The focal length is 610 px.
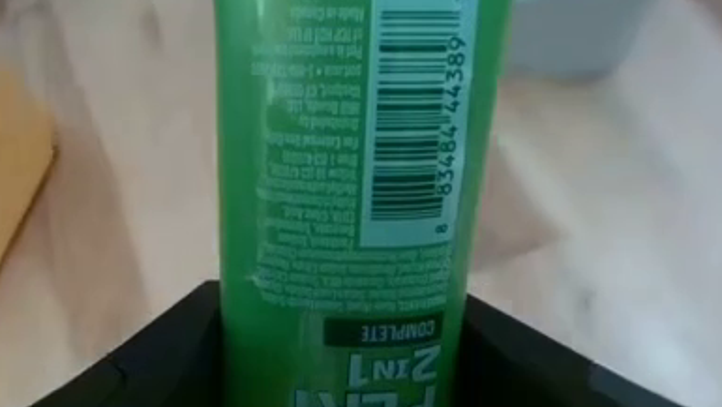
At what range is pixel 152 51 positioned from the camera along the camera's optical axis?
316 mm

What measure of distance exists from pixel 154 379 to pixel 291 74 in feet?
0.13

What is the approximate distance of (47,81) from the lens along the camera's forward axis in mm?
323

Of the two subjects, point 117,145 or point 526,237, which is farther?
point 117,145

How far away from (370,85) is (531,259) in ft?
0.61

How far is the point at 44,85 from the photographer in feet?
1.06

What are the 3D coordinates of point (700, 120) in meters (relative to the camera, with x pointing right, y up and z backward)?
(0.129, 0.032, -0.253)

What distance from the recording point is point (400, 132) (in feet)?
0.25

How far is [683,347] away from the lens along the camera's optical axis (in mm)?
226

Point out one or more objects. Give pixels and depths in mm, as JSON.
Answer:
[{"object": "bright green bottle", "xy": [357, 109], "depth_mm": 74}]

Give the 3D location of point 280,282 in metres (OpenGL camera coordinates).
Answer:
(-0.011, -0.010, -0.080)

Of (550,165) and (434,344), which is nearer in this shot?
(434,344)

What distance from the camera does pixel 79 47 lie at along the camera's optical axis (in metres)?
0.33

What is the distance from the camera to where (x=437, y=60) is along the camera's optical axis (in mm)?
74

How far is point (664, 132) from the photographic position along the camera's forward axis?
0.831 ft

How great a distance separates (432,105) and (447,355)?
1.40 inches

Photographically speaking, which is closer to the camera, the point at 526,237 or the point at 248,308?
the point at 248,308

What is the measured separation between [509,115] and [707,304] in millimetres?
101
